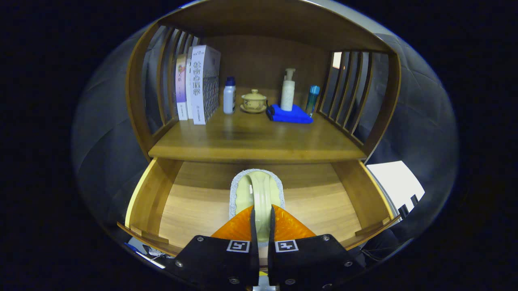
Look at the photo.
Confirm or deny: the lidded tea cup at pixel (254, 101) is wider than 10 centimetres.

Nope.

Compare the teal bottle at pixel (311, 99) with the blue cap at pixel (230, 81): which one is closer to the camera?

The blue cap.

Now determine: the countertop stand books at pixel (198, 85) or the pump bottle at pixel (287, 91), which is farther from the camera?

The pump bottle.

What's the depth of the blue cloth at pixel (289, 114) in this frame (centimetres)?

Approx. 39.7 centimetres.

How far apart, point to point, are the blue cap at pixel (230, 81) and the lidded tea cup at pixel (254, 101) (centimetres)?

Approx. 10.0 centimetres.

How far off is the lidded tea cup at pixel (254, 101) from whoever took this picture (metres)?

Approx. 0.378 metres.

